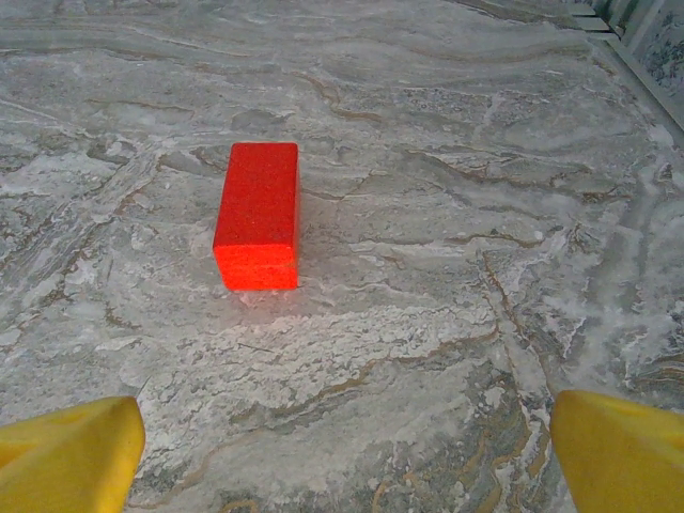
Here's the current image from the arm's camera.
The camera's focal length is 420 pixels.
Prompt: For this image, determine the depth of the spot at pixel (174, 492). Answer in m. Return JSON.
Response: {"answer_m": 0.130}

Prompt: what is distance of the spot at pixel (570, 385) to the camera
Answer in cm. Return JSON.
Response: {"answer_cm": 15.5}

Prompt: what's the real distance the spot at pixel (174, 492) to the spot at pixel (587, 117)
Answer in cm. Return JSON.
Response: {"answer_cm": 29.0}

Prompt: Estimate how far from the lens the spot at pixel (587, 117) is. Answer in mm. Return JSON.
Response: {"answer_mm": 257}

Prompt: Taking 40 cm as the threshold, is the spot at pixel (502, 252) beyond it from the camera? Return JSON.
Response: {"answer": false}

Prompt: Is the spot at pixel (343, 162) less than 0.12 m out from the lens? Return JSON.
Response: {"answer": false}

